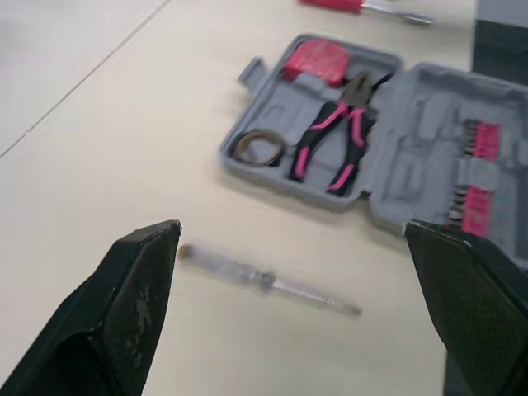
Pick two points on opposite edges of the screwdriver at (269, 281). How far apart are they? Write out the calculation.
Real size ≈ 1.4 cm
Edges: (266, 292), (273, 272)
Apparent size = √((273 − 266)² + (292 − 272)²) = 21 px
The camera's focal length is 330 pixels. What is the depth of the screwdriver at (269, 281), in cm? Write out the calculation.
Distance = focal length × real size / apparent size = 330 × 1.4 / 21 = 22.0 cm
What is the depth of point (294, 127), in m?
0.29
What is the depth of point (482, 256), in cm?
6.9
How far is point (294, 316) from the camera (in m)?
0.22
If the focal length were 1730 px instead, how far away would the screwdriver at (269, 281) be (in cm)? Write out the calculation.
Distance = focal length × real size / apparent size = 1730 × 1.4 / 21 = 115.3 cm
